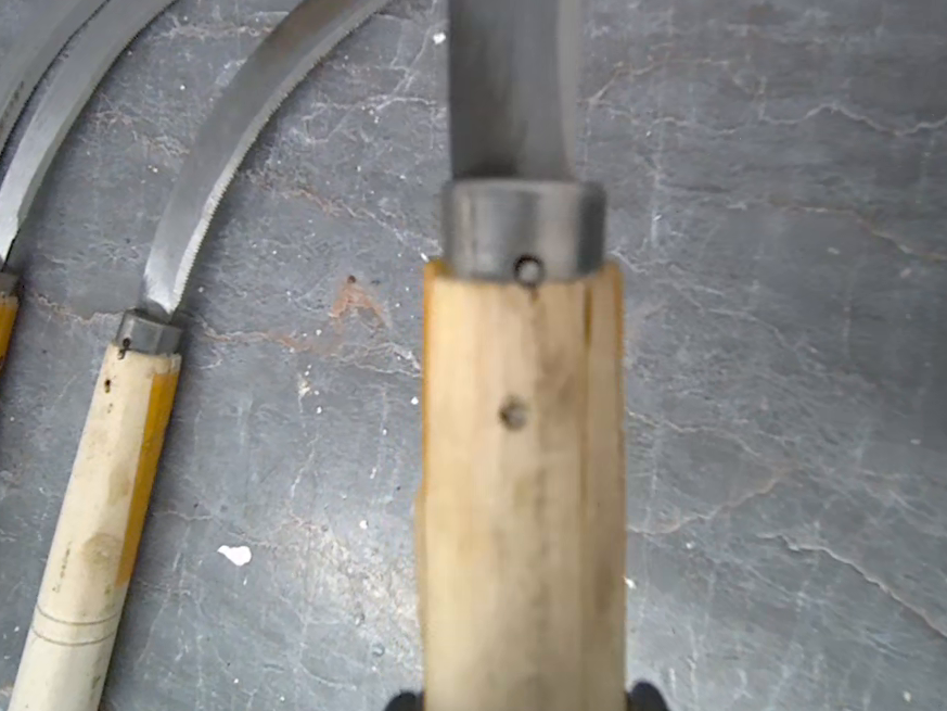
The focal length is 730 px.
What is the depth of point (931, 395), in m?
0.169
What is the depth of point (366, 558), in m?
0.212
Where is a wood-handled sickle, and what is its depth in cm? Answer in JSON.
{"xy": [67, 648], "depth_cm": 21.6}
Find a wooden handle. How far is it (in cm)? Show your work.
Position in the image: (523, 508)
Edges: (421, 614), (624, 614)
Apparent size = 624 - 421 = 203 px
Physical size ≈ 2.0 cm
Depth = focal length × physical size / apparent size = 730 × 2.0 / 203 = 7.2 cm
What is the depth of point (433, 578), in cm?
7.3
